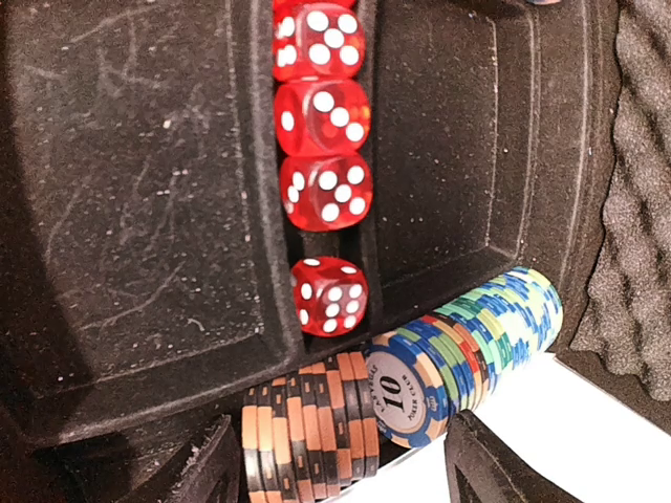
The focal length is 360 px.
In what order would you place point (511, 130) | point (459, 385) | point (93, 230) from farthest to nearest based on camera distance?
1. point (511, 130)
2. point (459, 385)
3. point (93, 230)

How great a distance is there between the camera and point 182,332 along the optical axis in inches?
3.18

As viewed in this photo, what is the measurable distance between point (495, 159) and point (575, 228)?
1.58 inches

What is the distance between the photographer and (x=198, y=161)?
7.1 cm

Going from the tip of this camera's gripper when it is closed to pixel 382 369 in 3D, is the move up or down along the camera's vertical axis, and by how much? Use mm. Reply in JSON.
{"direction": "up", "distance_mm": 18}

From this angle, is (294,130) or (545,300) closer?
(294,130)

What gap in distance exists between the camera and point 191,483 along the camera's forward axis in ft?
0.201

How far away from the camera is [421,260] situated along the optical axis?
0.390 ft

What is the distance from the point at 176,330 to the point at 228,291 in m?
0.016

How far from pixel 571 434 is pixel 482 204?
100mm

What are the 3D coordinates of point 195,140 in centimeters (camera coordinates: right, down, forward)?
(-3.0, -2.3, 6.9)

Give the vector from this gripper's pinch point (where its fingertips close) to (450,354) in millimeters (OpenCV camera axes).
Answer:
(30, -23, 0)

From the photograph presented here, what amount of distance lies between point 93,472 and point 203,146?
9.8 centimetres

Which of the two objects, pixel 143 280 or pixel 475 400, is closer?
pixel 143 280

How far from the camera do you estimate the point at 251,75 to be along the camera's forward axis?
6.3 centimetres

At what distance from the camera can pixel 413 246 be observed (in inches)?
4.51

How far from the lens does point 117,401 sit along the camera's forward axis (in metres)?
0.067

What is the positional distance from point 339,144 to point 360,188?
1.1cm

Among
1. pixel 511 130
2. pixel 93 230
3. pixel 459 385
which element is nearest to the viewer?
pixel 93 230

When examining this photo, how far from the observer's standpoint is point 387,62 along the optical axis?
8.8 cm

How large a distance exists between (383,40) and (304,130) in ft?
0.138

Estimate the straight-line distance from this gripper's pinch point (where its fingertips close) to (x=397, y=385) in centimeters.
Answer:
2.1

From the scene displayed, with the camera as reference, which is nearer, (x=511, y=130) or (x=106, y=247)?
(x=106, y=247)

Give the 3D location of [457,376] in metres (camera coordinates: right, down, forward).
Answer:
(0.033, 0.035, 0.091)

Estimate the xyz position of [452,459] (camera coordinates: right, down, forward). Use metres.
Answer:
(0.033, 0.061, 0.088)

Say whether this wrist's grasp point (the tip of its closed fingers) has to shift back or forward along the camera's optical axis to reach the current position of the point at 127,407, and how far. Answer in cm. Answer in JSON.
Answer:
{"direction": "back", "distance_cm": 2.7}

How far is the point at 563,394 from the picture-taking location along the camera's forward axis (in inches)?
4.89
